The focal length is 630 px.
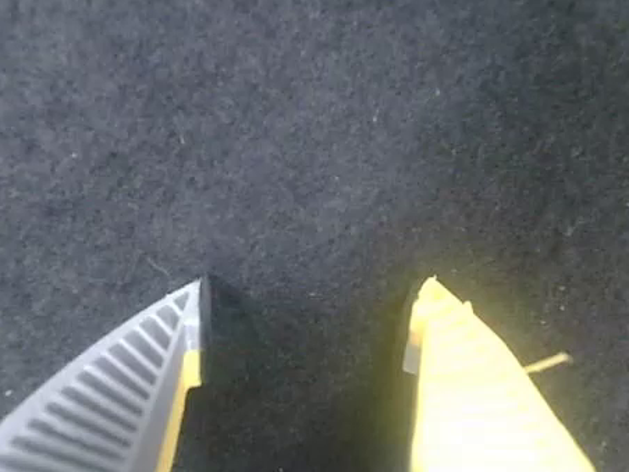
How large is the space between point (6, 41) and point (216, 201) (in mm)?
47

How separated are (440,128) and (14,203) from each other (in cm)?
8.2

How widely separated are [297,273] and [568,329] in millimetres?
60

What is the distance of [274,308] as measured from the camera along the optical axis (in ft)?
0.42

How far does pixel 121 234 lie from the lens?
4.72 inches

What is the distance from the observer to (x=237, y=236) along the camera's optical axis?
12.4cm

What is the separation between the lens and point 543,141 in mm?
129

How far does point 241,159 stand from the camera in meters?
0.12

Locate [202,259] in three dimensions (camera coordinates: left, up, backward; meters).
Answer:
(0.022, -0.005, -0.124)

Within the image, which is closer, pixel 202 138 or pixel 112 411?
pixel 112 411

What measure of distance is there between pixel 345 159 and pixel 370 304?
31mm

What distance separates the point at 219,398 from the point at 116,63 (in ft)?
0.23

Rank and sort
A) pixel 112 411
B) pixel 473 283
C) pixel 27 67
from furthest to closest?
pixel 473 283, pixel 27 67, pixel 112 411

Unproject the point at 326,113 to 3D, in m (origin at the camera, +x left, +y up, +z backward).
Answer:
(-0.002, 0.023, -0.120)

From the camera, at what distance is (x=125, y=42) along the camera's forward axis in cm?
11.1

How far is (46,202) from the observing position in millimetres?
116

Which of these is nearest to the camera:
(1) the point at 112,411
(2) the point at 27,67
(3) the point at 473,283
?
(1) the point at 112,411

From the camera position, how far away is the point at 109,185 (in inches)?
4.61

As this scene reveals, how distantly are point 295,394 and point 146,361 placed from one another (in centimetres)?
4.7

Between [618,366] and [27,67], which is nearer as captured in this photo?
[27,67]

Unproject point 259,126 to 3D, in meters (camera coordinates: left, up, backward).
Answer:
(0.010, 0.021, -0.119)

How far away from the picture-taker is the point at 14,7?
106 millimetres

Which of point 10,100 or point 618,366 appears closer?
point 10,100
